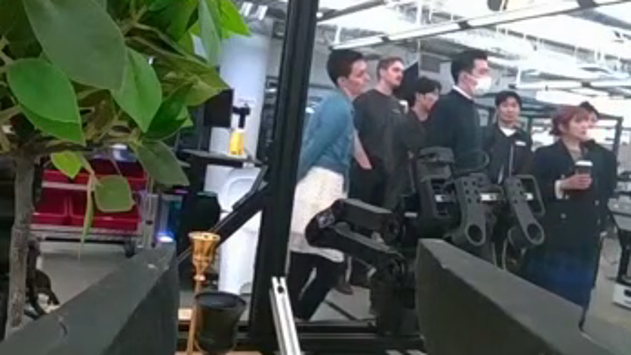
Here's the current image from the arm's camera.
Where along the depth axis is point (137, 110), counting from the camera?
220 mm
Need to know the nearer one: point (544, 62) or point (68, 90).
point (68, 90)
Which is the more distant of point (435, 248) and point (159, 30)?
point (159, 30)
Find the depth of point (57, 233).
3622 mm
